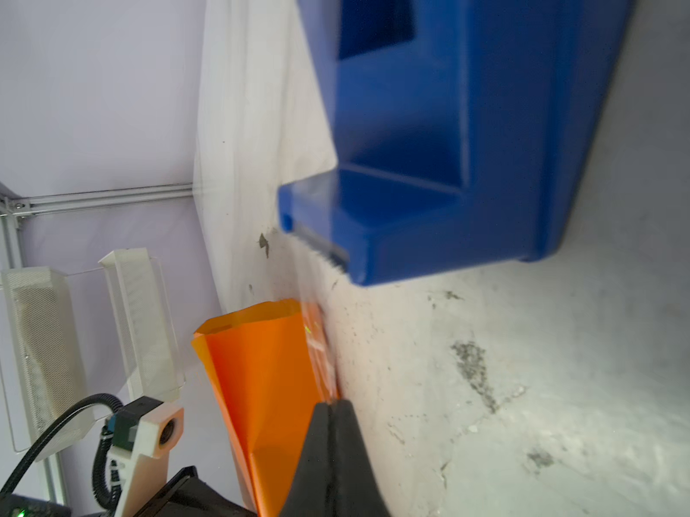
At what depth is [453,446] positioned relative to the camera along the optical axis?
142mm

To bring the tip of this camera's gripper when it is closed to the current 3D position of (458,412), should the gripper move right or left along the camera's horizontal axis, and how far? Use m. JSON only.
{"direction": "right", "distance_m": 0.056}

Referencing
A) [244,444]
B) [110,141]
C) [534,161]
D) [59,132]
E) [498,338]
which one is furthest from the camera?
[110,141]

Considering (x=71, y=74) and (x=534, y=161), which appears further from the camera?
(x=71, y=74)

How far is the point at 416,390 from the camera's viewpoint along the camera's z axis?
15.6 cm

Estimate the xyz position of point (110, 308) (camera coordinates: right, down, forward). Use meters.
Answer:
(-0.564, 0.113, 0.673)

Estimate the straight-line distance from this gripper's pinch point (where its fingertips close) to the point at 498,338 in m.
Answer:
0.067

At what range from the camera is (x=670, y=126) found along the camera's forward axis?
6.6cm

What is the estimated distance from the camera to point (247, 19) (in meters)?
0.237

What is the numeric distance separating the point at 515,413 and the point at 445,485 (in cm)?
6.9

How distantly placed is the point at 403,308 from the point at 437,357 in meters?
0.026

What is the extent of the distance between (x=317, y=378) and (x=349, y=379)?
0.024 m

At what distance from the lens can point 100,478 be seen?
258 mm

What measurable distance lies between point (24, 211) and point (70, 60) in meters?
0.460

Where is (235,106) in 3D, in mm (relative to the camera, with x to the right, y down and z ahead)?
(-121, -158, 312)

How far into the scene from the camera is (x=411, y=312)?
147 mm

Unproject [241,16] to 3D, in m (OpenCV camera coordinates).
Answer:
(-0.092, -0.200, 0.247)

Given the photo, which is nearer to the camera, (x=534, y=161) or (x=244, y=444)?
(x=534, y=161)

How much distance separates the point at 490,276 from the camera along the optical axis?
0.109 meters

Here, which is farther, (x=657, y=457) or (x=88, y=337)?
(x=88, y=337)

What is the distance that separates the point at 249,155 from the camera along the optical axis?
1.007 feet

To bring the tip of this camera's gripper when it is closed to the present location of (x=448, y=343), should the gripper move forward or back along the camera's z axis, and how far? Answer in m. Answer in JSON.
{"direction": "forward", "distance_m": 0.036}

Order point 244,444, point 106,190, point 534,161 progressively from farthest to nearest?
point 106,190, point 244,444, point 534,161

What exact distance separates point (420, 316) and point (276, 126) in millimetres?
182

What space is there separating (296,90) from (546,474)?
225 mm

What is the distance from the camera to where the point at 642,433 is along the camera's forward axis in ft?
0.271

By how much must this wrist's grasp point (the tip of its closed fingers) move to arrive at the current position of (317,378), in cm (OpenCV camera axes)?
(-1.6, 3.6, 12.6)
